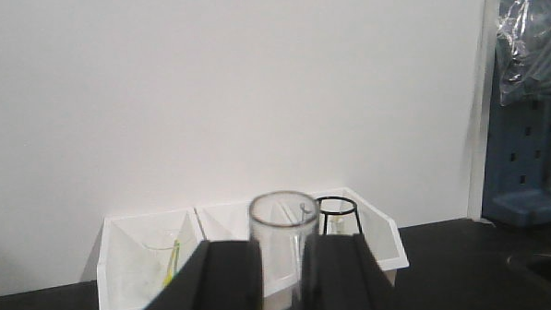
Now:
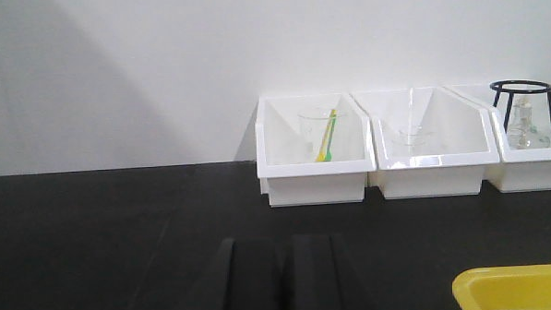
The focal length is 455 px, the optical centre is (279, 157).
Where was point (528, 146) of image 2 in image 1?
hidden
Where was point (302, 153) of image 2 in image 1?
[150, 272]
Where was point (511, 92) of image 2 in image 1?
[326, 214]
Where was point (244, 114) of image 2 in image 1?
[89, 236]
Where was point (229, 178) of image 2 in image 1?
[73, 309]
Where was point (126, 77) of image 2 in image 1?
out of view
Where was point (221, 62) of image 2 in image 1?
[62, 188]
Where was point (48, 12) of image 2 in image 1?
out of view
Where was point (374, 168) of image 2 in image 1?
hidden
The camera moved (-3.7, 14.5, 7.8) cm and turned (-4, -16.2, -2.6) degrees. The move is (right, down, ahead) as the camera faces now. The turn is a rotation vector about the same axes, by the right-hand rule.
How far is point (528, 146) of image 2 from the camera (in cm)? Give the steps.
Same point in image 1: hidden, so can't triangulate
Depth ≈ 69.4 cm
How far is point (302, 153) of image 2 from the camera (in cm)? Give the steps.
Same point in image 1: (150, 272)
Lens distortion: small
With the camera's turn undone = (150, 272) rotated by (4, 16.2, 2.6) degrees = (279, 232)
Disparity in y = 232 - 153 = 79 px
Pixels from centre = 232 - 157 = 75 px
Depth = (focal length * move down - pixels from centre * move ahead) / disparity = (455 * 14.5 - 75 * 7.8) / 79 = (6597.5 - 585) / 79 = 6012.5 / 79 = 76.1 cm
